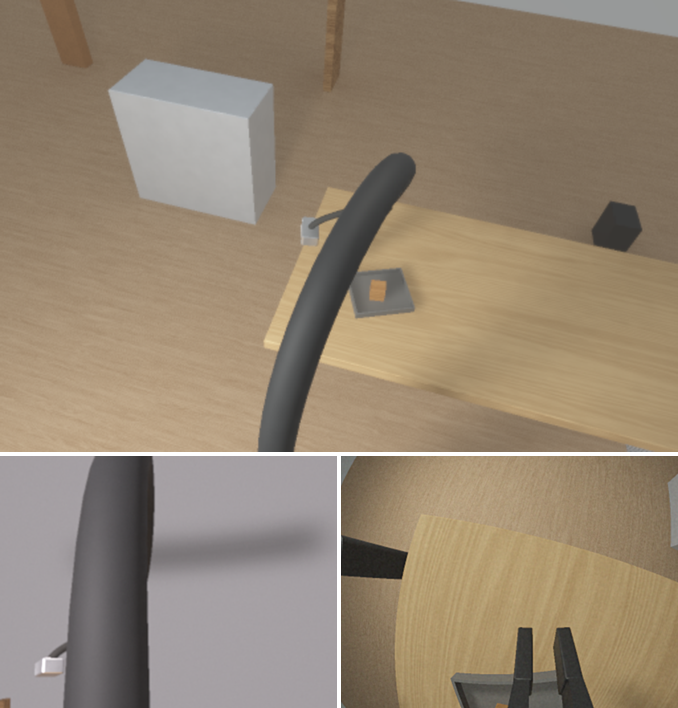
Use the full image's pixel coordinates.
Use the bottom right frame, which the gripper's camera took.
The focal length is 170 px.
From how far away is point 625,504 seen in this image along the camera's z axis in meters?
0.879

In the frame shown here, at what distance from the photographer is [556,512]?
981 millimetres

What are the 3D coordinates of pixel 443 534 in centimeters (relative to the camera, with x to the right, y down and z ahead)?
(-7.6, -5.4, 17.5)

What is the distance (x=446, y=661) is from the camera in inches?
6.83

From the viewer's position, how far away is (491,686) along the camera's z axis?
160 mm

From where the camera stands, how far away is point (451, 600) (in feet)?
0.563

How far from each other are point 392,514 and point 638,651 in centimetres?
190.2

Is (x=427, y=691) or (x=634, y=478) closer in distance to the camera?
(x=427, y=691)

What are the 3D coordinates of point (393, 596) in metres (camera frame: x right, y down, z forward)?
(-1.049, 0.150, 1.243)

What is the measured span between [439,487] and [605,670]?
153.8 centimetres

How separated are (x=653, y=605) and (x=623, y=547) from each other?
995 millimetres

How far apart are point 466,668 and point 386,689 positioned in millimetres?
2237

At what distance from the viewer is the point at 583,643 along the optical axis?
0.145 meters

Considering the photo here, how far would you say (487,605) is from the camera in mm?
164

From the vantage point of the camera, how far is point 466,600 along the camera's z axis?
16.8 centimetres

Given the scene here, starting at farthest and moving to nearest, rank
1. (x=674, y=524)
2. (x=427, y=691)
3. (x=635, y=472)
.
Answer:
(x=635, y=472) > (x=674, y=524) > (x=427, y=691)
